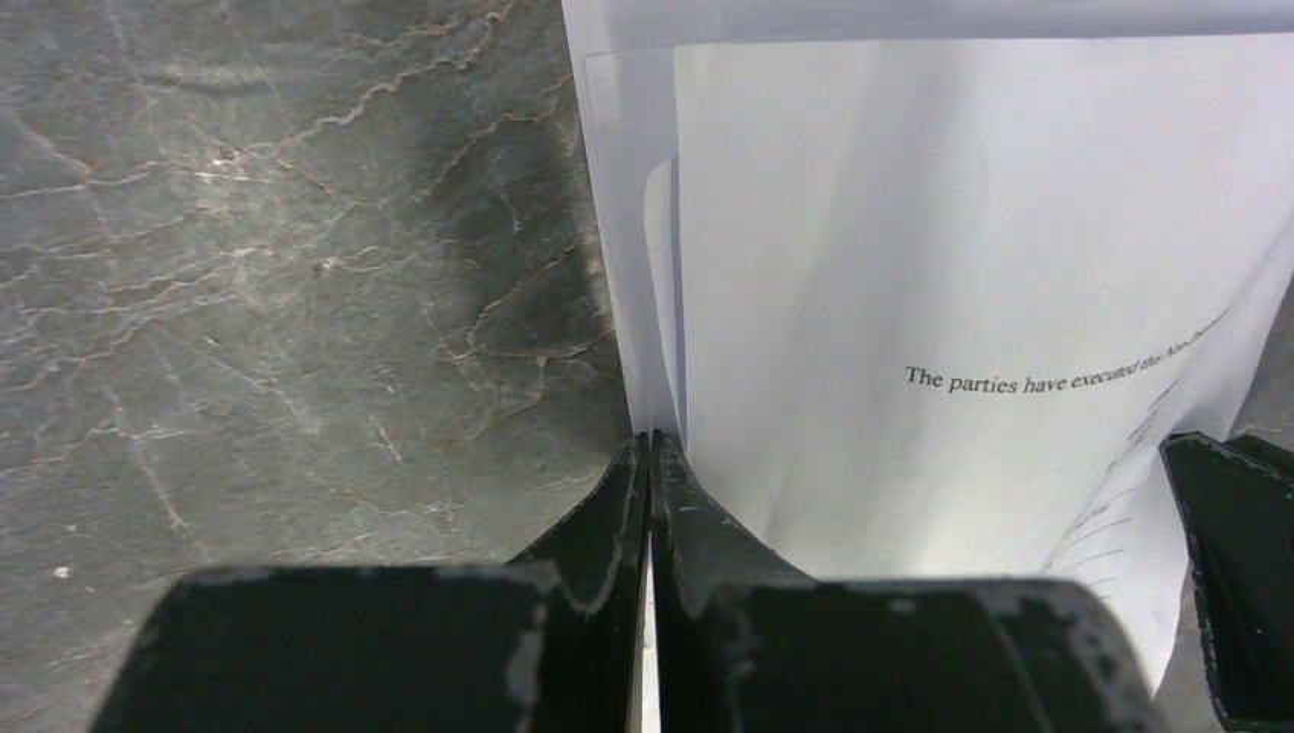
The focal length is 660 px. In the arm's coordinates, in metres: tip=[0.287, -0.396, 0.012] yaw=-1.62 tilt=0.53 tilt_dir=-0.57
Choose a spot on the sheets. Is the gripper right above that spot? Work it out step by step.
Sheets: at (917, 275)
Spot straight below the gripper: (648, 450)
Gap right in the image ≈ 0.061 m
Gap up in the image ≈ 0.037 m
Image right, in the arm's axes = (cos(yaw), sin(yaw)) = (cos(-1.62), sin(-1.62)) = (-0.049, -0.999)
Image up, in the arm's axes = (-sin(yaw), cos(yaw)) = (0.999, -0.049)
Move = gap right * image right + gap up * image up = 0.061 * (-0.049, -0.999) + 0.037 * (0.999, -0.049) = (0.034, -0.063) m
Goal = tip + move = (0.287, -0.396) + (0.034, -0.063) = (0.321, -0.459) m
Distance to move = sqrt(0.034^2 + (-0.063)^2) = 0.072 m
Lined up (within 0.02 m)? 0.072 >= 0.02, so no
